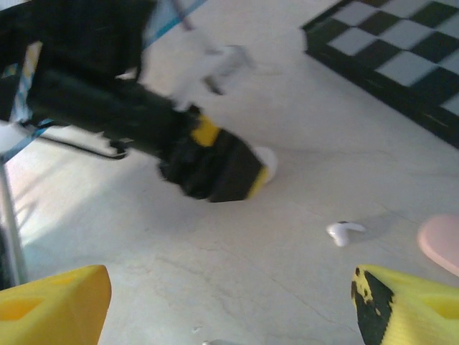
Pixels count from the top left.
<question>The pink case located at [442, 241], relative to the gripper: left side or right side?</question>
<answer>Right.</answer>
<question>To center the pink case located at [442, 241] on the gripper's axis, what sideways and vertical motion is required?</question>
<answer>Right by 171 mm; down by 75 mm.</answer>
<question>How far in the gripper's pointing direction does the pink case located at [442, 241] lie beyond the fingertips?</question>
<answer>About 110 mm.</answer>
